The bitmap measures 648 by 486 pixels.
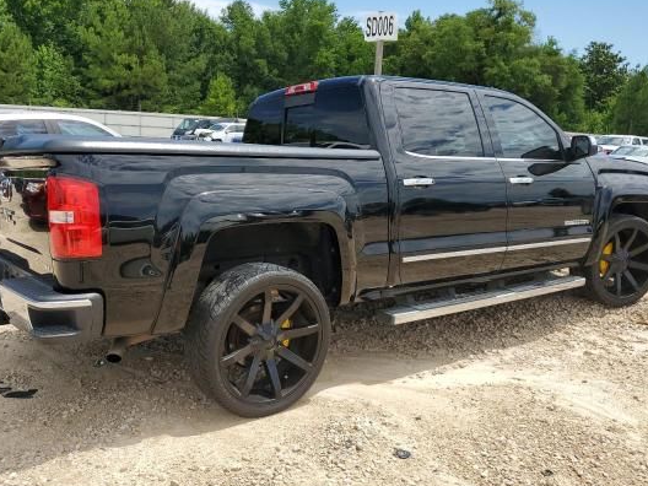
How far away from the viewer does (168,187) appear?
9.88 feet

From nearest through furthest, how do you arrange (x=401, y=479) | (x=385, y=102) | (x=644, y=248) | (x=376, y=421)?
(x=401, y=479) → (x=376, y=421) → (x=385, y=102) → (x=644, y=248)

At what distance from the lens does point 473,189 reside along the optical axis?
434cm

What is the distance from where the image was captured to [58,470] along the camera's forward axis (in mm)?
2918

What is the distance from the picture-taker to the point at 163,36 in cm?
4427

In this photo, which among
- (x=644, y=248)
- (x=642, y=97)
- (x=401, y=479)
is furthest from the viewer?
(x=642, y=97)

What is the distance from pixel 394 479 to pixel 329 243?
57.3 inches

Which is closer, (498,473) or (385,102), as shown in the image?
(498,473)

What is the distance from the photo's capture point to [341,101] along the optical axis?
425 cm

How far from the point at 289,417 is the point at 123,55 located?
4076cm

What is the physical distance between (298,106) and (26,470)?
9.56ft

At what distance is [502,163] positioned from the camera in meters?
4.58

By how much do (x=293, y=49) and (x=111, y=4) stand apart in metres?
15.9

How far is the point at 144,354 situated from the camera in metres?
4.28

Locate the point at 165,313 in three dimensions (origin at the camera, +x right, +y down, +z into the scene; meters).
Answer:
(-0.80, 0.35, 3.16)

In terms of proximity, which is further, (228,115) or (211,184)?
(228,115)

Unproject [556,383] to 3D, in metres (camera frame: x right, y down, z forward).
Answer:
(1.53, 0.92, 4.17)

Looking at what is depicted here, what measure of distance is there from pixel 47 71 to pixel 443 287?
42.3 metres

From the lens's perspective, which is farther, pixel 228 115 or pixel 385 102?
pixel 228 115

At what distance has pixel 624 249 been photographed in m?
5.79

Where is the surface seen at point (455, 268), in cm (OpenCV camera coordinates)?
(91, 17, 438)

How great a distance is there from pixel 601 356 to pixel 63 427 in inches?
146

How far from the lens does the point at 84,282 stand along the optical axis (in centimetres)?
291
